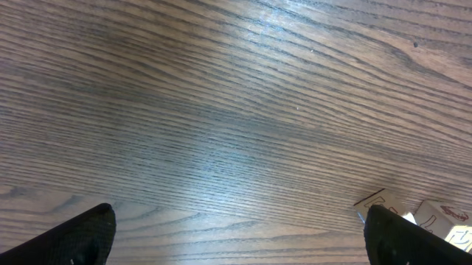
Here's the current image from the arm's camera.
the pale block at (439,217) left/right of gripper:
right
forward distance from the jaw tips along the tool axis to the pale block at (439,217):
3 in
